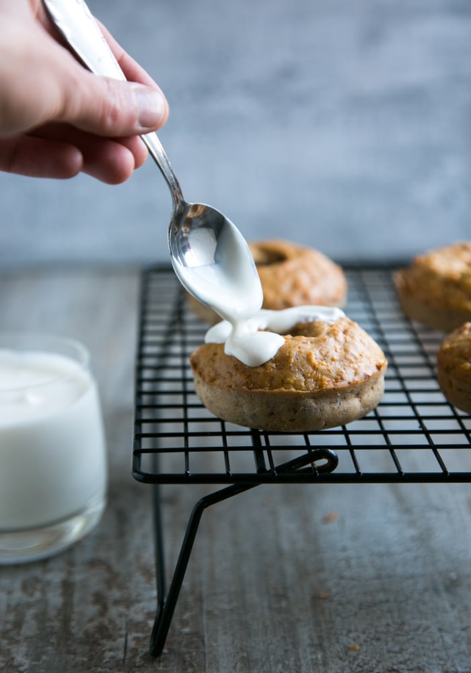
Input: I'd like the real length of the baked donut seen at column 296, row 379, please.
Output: 73 mm
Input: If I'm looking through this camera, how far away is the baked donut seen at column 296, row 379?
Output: 408 mm
